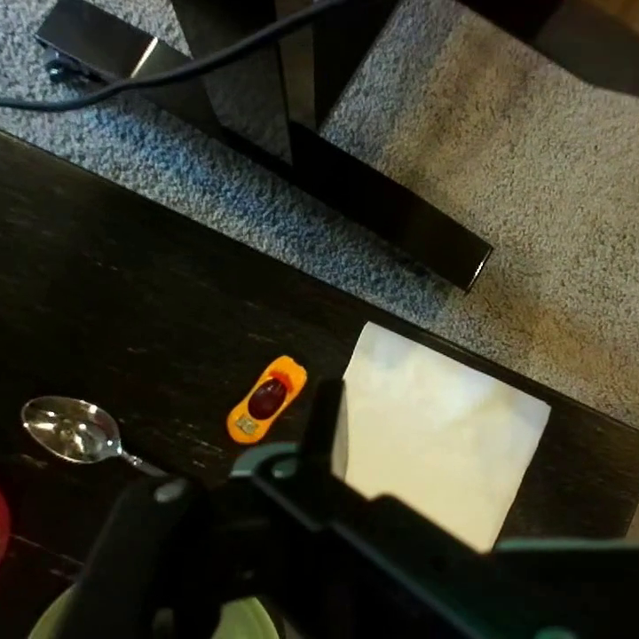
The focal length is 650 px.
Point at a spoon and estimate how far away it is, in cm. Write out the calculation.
Location: (73, 429)
Endpoints: (90, 463), (101, 408)
Apparent size = sqrt((101 - 90)^2 + (463 - 408)^2) = 56 px
Real size: about 4.0 cm
Depth = focal length * real size / apparent size = 650 * 4.0 / 56 = 46.4 cm
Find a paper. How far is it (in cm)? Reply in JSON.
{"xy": [450, 417], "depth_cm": 52.0}
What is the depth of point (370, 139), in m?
0.947
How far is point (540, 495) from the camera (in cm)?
52.4
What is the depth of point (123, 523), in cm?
10.0
